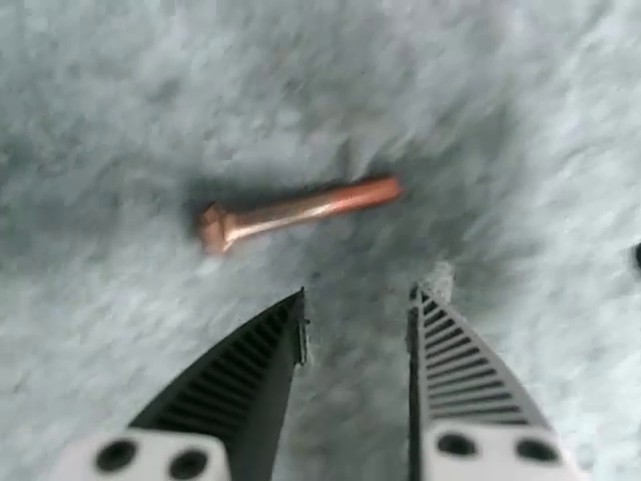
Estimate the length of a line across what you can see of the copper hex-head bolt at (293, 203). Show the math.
Actual size: about 7.2 cm
Opposite edges: (198, 234), (385, 175)
Size in the image = sqrt((385 - 198)^2 + (234 - 175)^2) = 196 px
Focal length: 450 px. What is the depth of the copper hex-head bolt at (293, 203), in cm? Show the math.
Distance from the camera = focal length * actual size / size in the image = 450 * 7.2 / 196 = 16.5 cm
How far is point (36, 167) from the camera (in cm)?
14.2
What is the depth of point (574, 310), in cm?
20.6
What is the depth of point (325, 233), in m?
0.17
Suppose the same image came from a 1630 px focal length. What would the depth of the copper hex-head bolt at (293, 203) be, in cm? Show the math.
Distance from the camera = focal length * actual size / size in the image = 1630 * 7.2 / 196 = 59.9 cm
